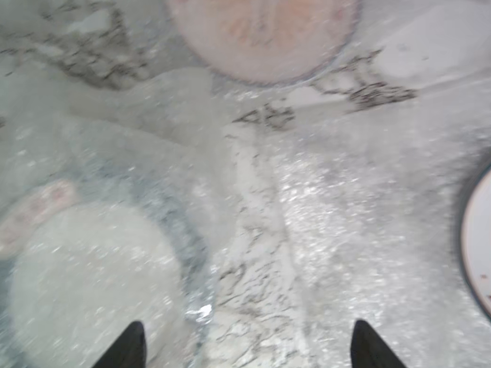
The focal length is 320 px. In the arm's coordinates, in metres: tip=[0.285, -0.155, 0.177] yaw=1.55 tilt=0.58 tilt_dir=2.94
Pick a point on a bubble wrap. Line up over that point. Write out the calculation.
Bubble wrap: at (372, 172)
Spot straight below the gripper: (216, 240)
Error right in the picture: about 0.136 m
Error up in the picture: about 0.054 m
Picture right, in the arm's axes = (cos(yaw), sin(yaw)) = (cos(1.55), sin(1.55)) = (0.021, 1.000)
Picture up, in the arm's axes = (-sin(yaw), cos(yaw)) = (-1.000, 0.021)
Move = error right * picture right + error up * picture up = 0.136 * (0.021, 1.000) + 0.054 * (-1.000, 0.021) = (-0.051, 0.137) m
Target = tip + move = (0.285, -0.155) + (-0.051, 0.137) = (0.234, -0.018) m
Length of the move = sqrt((-0.051)^2 + 0.137^2) = 0.146 m
Lined up to begin with (within 0.02 m)? 0.146 >= 0.02, so no
